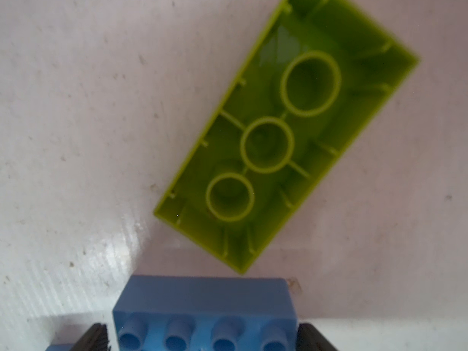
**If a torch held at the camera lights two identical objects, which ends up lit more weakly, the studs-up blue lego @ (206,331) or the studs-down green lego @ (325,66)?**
the studs-up blue lego

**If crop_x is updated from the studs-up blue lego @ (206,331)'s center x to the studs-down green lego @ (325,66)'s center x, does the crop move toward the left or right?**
right

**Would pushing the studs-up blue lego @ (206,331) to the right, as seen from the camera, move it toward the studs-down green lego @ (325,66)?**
yes

